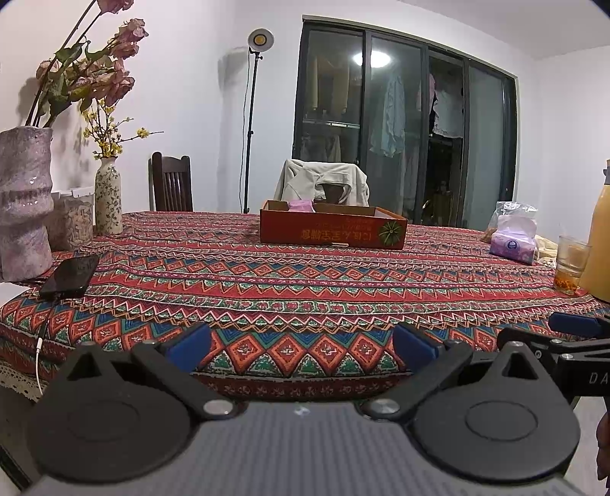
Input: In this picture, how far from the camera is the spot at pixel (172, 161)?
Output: 1.14 m
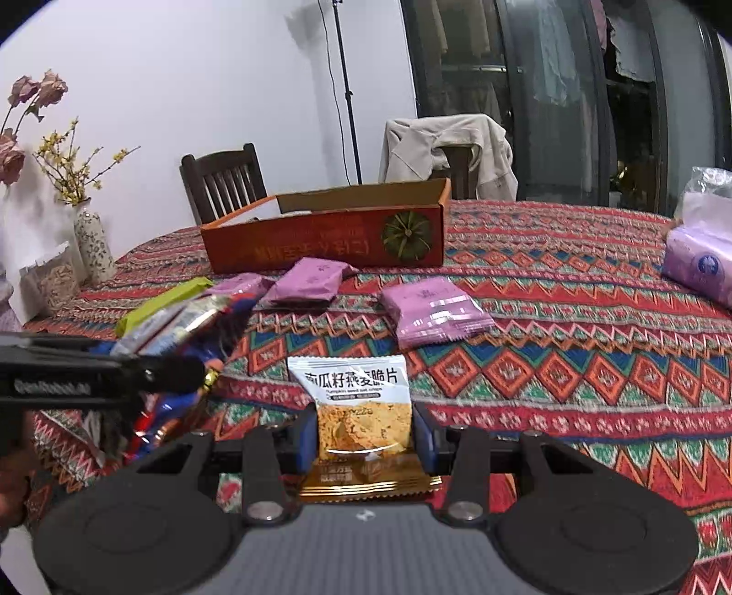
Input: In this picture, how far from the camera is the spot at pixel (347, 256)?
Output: 0.38 m
